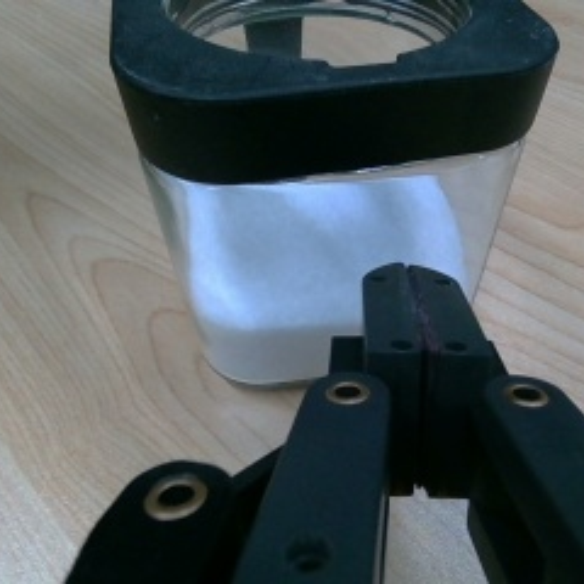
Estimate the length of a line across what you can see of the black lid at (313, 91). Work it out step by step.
Actual size ≈ 6.6 cm
Edges: (120, 91), (541, 91)
Size in pixels = 541 - 120 = 421 px
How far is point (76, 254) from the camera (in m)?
0.16
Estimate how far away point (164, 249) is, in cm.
16.7
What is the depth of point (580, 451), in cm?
6.1
